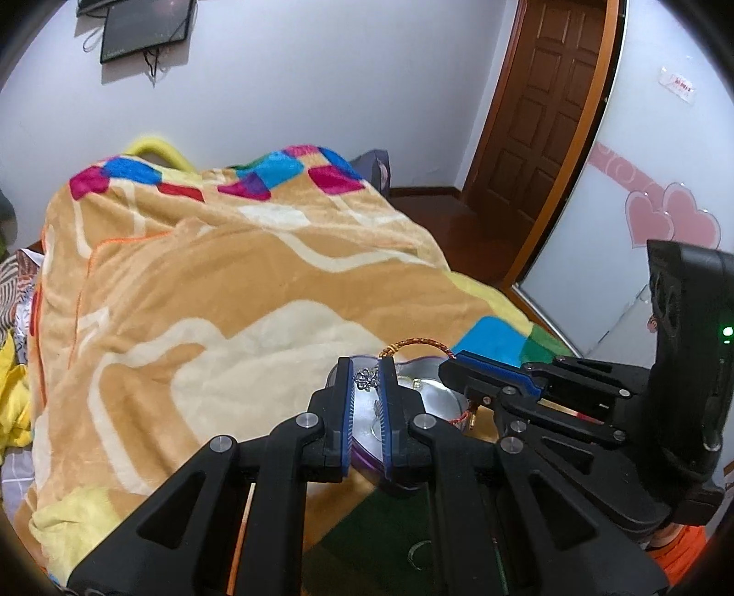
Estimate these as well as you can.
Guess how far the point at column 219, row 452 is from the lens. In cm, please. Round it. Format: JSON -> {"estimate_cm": 6}
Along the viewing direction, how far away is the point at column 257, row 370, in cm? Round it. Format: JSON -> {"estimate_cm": 20}
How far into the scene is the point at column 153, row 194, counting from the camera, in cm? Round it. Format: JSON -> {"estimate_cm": 36}
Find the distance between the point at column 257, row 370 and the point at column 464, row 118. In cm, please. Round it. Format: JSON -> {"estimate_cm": 209}
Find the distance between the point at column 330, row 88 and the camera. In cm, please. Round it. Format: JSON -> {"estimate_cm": 111}
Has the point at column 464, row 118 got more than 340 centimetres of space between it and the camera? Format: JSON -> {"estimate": false}
